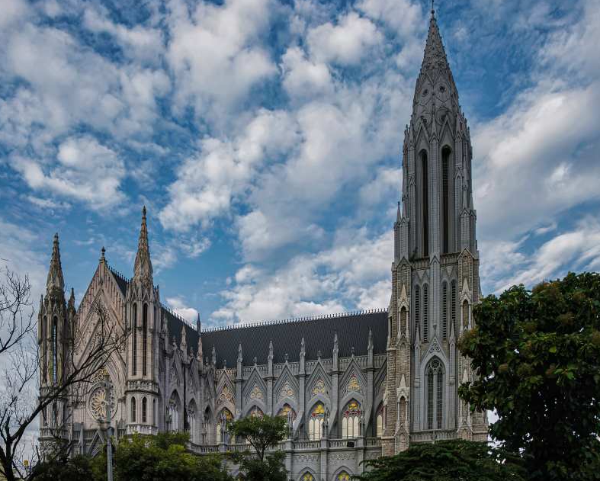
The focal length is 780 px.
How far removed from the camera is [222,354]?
7349cm

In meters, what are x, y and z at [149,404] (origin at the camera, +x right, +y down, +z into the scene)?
(-11.33, 12.36, 58.73)

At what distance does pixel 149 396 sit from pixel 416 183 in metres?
27.1

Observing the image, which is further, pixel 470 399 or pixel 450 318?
pixel 450 318

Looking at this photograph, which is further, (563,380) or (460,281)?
(460,281)

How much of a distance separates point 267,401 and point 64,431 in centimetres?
1772

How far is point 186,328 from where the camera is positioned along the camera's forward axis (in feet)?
239

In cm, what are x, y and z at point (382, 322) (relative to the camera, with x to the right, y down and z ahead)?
(715, 715, 6762)

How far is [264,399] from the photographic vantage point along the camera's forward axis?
6808 cm

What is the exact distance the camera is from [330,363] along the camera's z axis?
217 feet

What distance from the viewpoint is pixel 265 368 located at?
68.7 m

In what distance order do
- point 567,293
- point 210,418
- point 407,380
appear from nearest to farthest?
point 567,293 → point 407,380 → point 210,418

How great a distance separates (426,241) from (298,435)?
1929 cm

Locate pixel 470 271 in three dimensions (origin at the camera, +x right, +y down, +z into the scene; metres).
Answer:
(12.83, 2.35, 58.53)

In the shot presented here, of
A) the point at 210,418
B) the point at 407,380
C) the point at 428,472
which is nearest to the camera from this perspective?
the point at 428,472

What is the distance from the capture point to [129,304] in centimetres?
6089

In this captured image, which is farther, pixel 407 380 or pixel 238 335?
pixel 238 335

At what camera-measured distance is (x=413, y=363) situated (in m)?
58.6

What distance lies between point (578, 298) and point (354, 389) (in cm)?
3554

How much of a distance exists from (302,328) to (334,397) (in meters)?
9.02

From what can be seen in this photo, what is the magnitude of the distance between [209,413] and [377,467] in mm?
42532

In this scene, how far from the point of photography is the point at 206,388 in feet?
226

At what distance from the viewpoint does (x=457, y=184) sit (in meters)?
62.0
